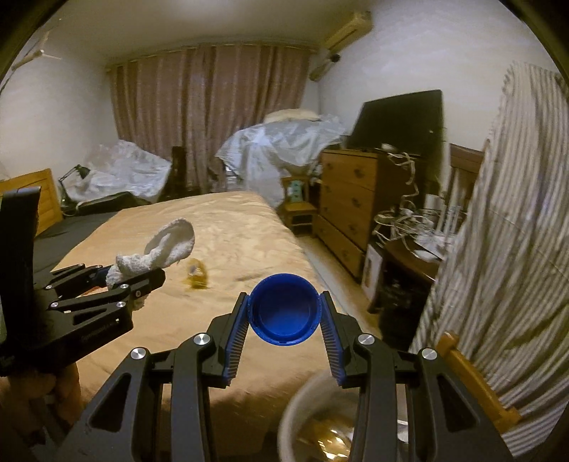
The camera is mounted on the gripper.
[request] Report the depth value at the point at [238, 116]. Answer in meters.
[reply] Roughly 2.37 meters.
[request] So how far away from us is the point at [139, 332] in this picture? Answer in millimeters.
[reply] Roughly 354 millimeters.
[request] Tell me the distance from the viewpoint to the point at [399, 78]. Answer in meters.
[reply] Roughly 1.15 meters.
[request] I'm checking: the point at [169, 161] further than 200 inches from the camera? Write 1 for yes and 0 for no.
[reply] 0
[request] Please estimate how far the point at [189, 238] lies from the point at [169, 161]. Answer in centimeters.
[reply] Roughly 267 centimeters.
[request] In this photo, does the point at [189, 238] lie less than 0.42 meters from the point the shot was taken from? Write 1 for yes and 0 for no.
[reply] 1
